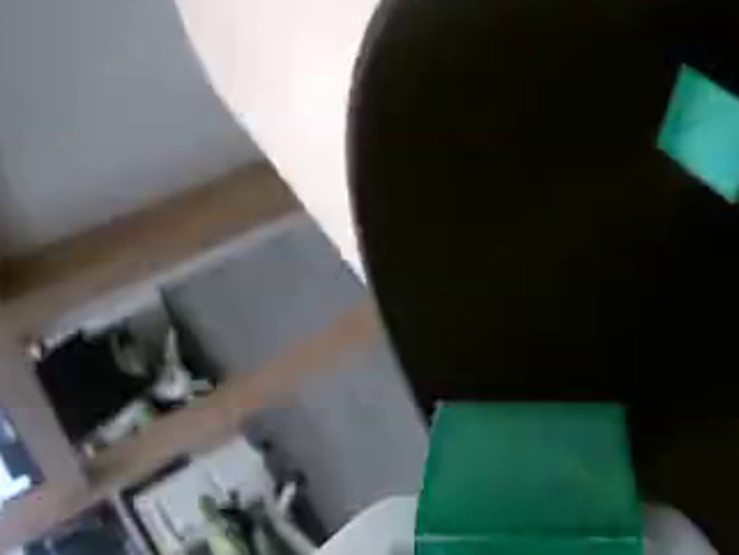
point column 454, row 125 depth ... 13.4 centimeters
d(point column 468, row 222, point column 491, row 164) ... 1.3 centimeters
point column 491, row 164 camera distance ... 14.6 centimeters
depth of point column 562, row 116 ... 14.4 centimeters
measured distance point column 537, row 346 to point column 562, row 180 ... 3.8 centimeters
